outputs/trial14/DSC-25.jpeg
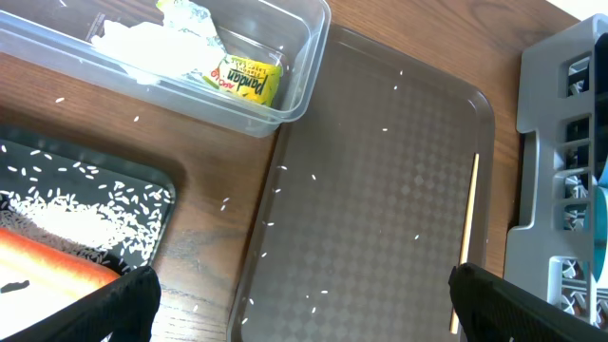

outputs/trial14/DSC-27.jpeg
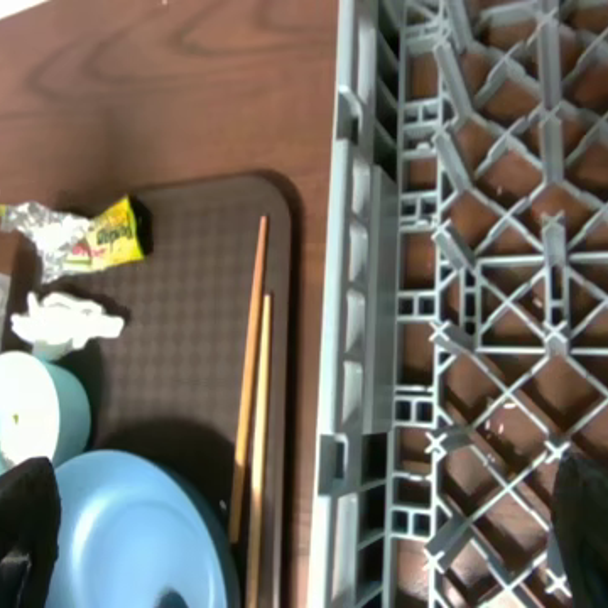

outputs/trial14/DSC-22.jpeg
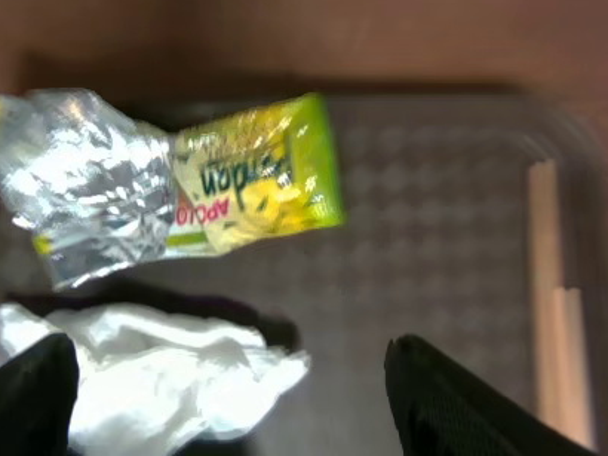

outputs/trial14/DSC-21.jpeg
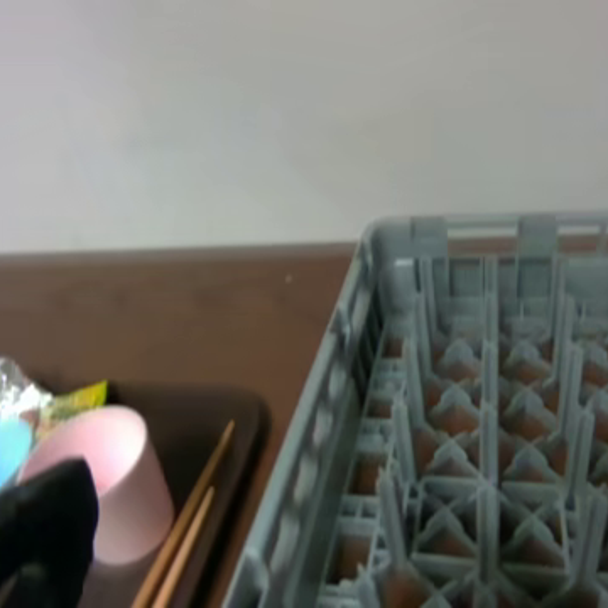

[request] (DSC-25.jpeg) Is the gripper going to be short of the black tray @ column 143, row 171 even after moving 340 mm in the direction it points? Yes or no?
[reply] No
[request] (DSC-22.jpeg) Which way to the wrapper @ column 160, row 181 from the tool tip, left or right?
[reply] Left
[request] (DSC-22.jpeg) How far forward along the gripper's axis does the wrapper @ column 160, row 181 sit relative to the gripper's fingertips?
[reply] Approx. 105 mm
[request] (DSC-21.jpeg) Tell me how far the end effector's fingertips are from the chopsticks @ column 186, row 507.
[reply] Approx. 338 mm
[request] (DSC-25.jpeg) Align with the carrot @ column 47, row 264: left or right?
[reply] Left
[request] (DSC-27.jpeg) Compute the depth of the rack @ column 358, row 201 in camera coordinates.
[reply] Approx. 327 mm
